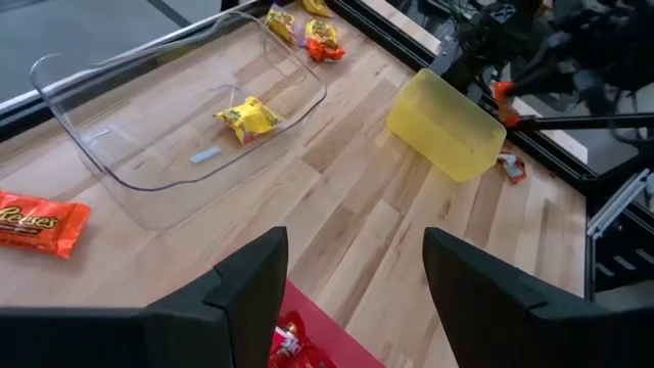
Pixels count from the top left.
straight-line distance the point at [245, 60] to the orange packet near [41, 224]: 35.8 centimetres.
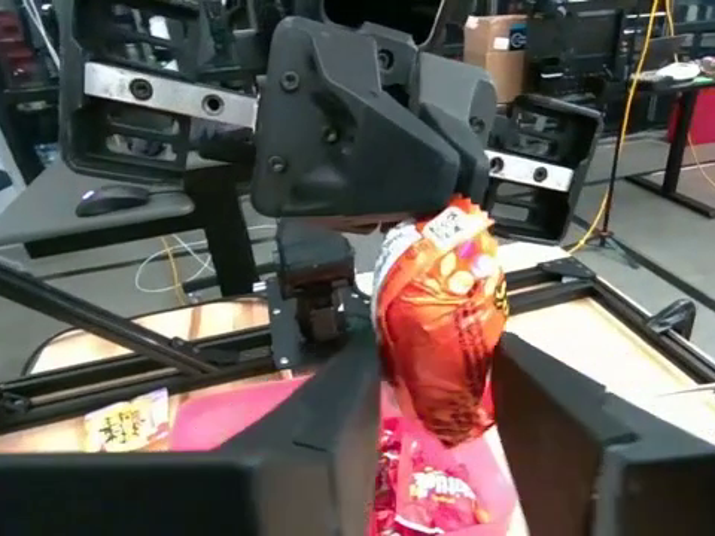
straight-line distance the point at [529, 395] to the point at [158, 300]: 256.3 centimetres.
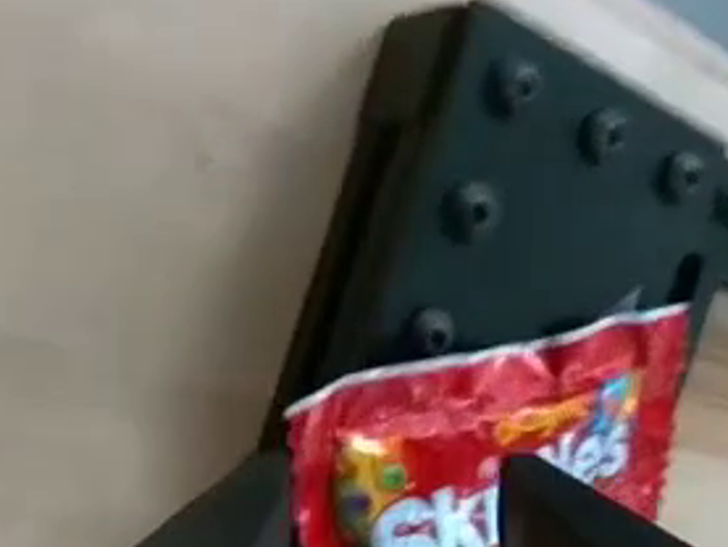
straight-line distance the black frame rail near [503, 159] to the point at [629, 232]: 3.0 centimetres.
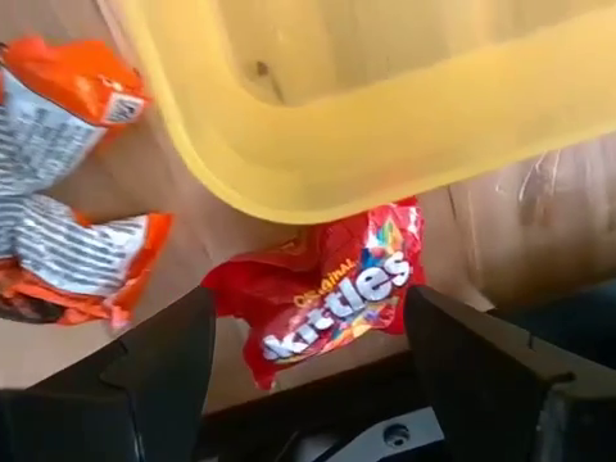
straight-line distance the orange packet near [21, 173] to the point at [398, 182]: 9.3 centimetres.
